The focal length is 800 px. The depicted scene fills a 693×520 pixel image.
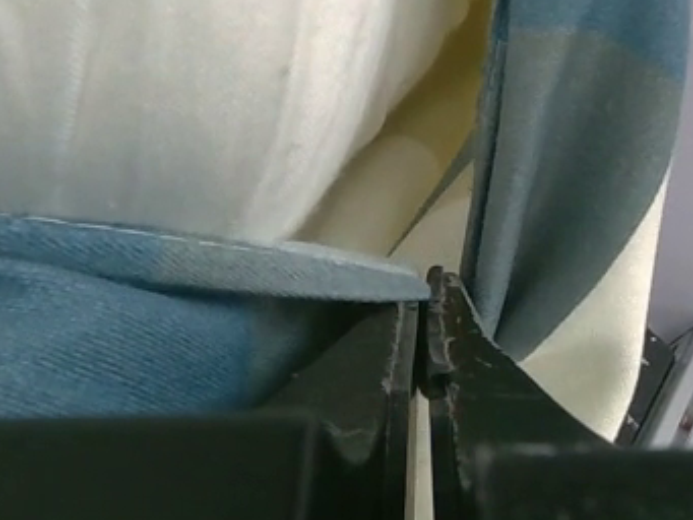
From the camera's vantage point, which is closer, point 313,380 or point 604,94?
point 313,380

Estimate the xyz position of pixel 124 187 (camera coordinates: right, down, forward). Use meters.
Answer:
(-0.036, -0.012, 0.132)

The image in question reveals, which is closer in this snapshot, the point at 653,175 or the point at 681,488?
the point at 681,488

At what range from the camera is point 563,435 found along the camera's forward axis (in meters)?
0.076

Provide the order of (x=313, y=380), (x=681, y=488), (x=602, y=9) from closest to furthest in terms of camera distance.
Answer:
(x=681, y=488), (x=313, y=380), (x=602, y=9)

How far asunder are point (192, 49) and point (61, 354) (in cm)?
4.7

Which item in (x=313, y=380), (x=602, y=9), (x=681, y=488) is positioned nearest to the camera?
(x=681, y=488)

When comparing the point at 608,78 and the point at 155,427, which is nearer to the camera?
the point at 155,427

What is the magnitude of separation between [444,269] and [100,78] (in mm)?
65

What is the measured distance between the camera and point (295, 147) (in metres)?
0.132

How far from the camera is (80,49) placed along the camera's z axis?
0.121m

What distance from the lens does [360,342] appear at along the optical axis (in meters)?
0.109

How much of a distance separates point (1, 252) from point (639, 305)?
0.105 meters

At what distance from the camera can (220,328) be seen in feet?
0.420

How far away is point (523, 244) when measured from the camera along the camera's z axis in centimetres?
13.9

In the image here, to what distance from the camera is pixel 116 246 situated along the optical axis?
0.125m

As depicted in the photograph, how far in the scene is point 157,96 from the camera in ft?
0.406

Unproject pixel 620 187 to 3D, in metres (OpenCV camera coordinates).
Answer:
(0.047, -0.012, 0.130)

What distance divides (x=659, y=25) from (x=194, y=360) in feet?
0.301

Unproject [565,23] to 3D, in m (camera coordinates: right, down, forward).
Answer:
(0.036, -0.039, 0.126)

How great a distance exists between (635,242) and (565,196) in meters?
0.015

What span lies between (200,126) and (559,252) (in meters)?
0.064

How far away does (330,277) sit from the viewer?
5.16 inches
